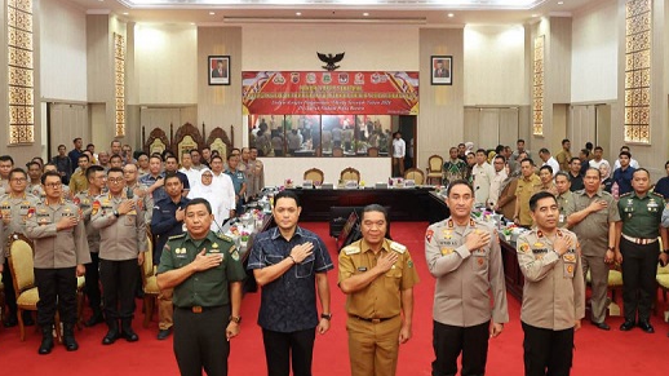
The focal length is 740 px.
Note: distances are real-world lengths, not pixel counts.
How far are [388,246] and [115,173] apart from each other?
3.34 m

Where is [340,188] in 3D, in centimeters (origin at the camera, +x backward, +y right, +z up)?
(-1493, 12, 0)

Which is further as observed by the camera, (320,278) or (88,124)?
(88,124)

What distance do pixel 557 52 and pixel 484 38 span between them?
302cm

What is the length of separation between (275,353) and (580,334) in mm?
3609

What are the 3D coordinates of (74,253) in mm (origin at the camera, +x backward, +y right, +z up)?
(-6493, -2248, -568)

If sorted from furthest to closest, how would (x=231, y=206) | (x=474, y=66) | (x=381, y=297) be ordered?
(x=474, y=66)
(x=231, y=206)
(x=381, y=297)

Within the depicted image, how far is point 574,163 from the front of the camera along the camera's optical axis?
1134 centimetres

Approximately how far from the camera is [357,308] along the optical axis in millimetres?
4388

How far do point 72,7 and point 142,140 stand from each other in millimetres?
4932

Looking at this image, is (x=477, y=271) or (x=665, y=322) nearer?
(x=477, y=271)

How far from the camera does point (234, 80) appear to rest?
1950cm

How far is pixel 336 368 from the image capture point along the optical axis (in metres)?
6.04

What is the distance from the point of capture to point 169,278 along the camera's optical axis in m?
4.30

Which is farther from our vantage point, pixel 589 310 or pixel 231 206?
pixel 231 206

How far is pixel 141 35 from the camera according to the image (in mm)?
20231

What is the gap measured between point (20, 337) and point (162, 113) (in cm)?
1404

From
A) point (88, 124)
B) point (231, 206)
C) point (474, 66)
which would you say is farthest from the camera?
point (474, 66)

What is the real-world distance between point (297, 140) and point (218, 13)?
12.5ft

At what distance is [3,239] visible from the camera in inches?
263

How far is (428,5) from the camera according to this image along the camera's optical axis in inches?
660

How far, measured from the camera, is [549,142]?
1804 cm

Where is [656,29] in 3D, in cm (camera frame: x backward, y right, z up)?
(-1218, 538, 265)
